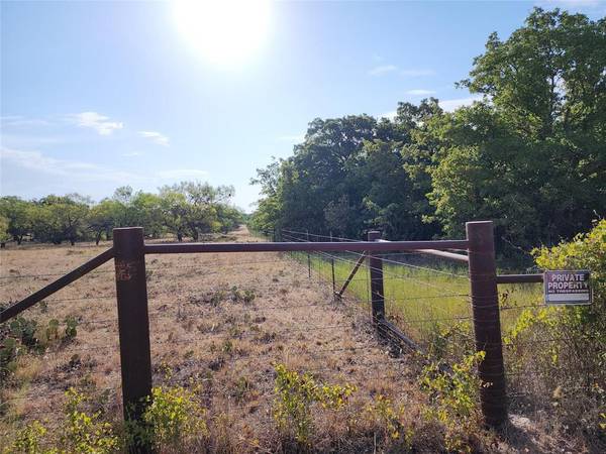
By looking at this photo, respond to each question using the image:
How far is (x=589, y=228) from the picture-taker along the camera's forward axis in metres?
17.2

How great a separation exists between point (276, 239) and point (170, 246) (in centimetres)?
2761

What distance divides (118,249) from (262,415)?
6.44ft

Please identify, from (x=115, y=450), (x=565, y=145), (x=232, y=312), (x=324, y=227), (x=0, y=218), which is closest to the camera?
(x=115, y=450)

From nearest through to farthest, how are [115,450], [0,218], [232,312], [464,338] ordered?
[115,450]
[464,338]
[232,312]
[0,218]

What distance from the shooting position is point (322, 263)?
47.0ft

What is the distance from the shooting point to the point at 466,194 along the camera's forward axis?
17.9 metres

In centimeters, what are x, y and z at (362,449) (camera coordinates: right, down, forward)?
(41, 154, 272)

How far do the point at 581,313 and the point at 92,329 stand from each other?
7842mm

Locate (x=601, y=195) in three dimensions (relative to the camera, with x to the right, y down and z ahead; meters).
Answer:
(11.87, -1.27, 15.65)

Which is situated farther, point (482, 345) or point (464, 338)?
point (464, 338)

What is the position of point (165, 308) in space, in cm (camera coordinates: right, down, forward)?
(-319, 188, 909)

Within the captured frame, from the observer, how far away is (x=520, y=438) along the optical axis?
2721 mm

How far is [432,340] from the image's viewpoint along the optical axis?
4.66m

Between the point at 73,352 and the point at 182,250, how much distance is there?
15.1 ft

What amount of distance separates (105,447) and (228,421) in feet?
2.85

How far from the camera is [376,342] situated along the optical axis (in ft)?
18.3

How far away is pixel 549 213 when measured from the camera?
55.3 ft

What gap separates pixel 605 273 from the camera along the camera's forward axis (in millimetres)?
2730

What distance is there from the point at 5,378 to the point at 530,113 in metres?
19.5

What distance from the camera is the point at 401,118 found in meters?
30.3

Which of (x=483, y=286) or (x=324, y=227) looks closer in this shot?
(x=483, y=286)

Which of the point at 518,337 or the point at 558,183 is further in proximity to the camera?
the point at 558,183
